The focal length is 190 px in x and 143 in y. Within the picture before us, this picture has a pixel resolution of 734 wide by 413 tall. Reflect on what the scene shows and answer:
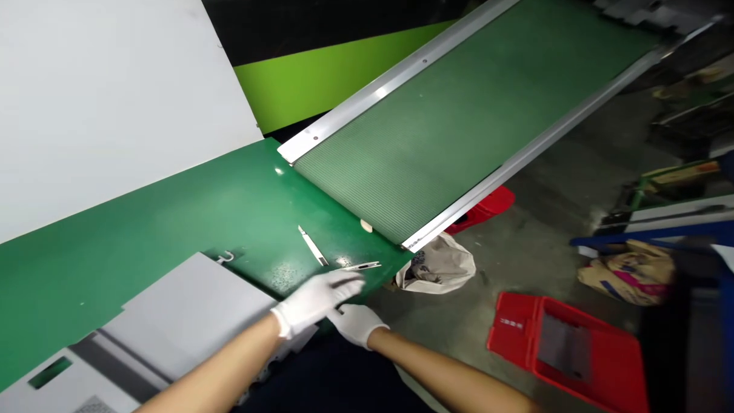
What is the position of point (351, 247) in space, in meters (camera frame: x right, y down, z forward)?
(-0.045, 0.158, 0.554)

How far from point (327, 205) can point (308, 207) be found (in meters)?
0.059

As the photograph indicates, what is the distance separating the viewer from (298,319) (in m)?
0.244

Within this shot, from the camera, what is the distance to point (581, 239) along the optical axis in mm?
1990

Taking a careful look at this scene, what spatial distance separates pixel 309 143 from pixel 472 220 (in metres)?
1.159

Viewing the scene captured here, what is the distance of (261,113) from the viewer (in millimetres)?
588

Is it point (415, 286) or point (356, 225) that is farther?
point (415, 286)

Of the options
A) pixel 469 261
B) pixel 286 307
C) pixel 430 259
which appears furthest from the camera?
pixel 430 259

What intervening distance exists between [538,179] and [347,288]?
2487 mm

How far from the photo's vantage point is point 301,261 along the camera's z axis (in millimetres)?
502

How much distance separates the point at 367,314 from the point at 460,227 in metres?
1.166

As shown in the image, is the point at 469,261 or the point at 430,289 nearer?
the point at 430,289

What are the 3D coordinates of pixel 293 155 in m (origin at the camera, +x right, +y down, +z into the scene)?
(-0.199, -0.182, 0.509)

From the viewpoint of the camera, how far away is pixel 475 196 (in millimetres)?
500

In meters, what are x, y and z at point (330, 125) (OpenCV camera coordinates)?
(-0.100, -0.289, 0.517)

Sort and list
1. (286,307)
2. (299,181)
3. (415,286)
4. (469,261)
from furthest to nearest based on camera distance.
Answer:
1. (469,261)
2. (415,286)
3. (299,181)
4. (286,307)

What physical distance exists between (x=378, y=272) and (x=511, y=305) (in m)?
1.399

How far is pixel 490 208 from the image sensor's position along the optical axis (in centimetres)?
113.3

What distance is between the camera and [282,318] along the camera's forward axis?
245 mm

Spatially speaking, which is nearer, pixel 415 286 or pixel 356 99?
pixel 356 99

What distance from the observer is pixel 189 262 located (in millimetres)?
403

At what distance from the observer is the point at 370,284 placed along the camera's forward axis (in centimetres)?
51.9

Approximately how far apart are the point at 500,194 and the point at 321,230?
3.692 feet
